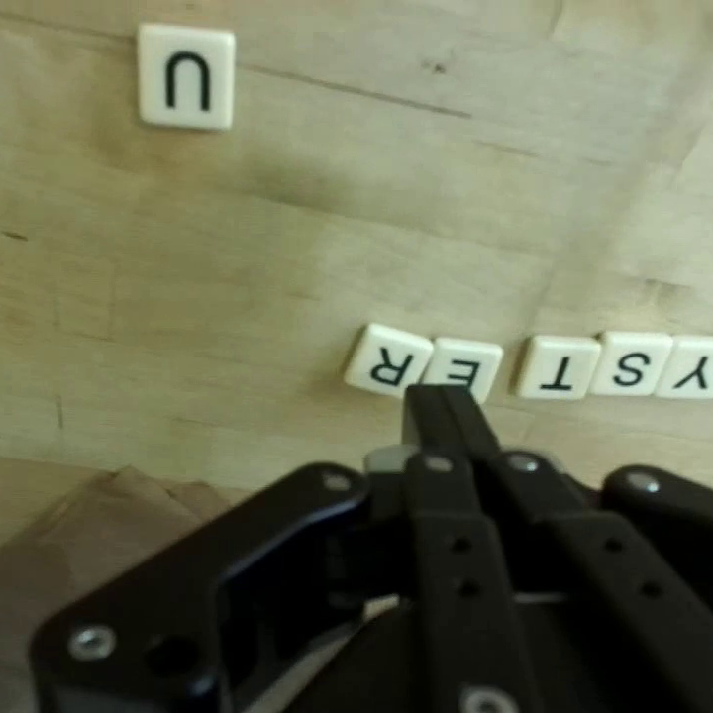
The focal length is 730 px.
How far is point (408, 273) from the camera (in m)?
0.18
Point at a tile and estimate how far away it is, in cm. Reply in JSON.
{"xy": [184, 52], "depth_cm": 14.4}
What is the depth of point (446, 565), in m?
0.09
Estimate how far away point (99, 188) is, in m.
0.16
